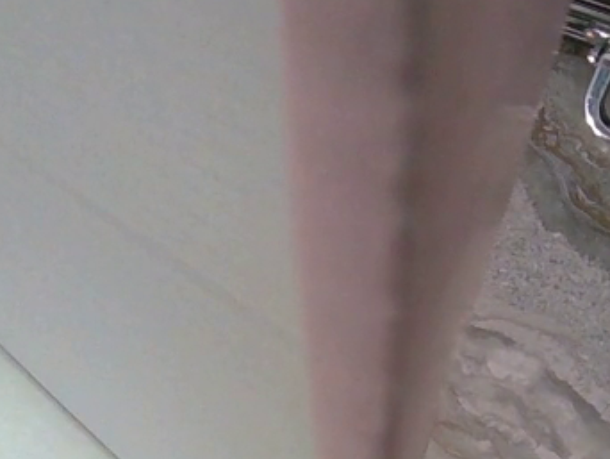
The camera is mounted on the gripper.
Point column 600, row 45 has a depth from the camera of 31.3 centimeters.
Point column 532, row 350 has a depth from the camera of 30.5 centimeters.
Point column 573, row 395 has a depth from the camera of 29.3 centimeters.
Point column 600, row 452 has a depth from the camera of 28.1 centimeters.
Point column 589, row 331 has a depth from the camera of 30.0 centimeters.
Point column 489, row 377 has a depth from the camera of 30.8 centimeters.
